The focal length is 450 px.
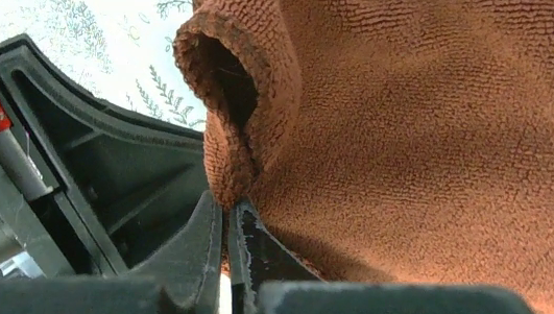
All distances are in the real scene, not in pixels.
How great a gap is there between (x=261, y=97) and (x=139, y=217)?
96mm

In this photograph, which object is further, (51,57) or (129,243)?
(51,57)

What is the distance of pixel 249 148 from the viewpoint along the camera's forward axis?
12.9cm

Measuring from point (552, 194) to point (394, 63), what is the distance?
63 mm

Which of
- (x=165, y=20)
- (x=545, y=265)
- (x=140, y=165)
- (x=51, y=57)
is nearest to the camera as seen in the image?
(x=545, y=265)

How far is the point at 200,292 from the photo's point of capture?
0.223 ft

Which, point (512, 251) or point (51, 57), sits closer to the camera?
point (512, 251)

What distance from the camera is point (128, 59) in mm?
249

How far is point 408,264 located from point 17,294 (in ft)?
0.538

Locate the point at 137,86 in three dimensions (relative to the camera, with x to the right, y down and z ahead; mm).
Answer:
(-82, -42, 258)

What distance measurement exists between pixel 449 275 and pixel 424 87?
0.074m

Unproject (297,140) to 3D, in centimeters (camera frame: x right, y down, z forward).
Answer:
(0.7, -0.6, 16.1)

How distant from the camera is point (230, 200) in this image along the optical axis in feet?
0.422

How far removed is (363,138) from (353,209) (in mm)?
29

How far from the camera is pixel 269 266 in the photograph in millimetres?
85

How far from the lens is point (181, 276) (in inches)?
3.07

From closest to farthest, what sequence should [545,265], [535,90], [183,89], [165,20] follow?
[535,90] < [545,265] < [165,20] < [183,89]

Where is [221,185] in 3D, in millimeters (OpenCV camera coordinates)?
(-16, 8, 131)

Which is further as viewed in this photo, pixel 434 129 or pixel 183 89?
pixel 183 89

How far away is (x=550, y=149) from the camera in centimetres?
14.1

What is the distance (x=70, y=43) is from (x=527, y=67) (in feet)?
0.819

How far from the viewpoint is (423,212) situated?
167mm

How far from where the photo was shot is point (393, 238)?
175 millimetres
